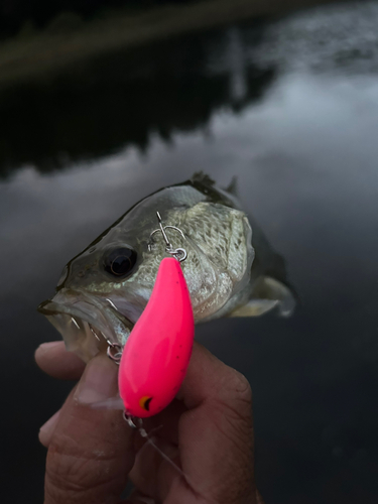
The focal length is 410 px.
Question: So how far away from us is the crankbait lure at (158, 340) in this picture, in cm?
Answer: about 11.7 cm

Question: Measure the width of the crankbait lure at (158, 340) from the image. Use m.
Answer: about 0.018 m

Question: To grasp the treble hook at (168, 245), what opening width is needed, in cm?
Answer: about 1.3 cm

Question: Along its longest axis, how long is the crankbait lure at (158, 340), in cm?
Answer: about 5.4 cm

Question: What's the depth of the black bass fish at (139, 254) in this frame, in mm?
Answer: about 155 mm

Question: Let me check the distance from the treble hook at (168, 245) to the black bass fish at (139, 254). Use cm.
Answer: about 1.6 cm

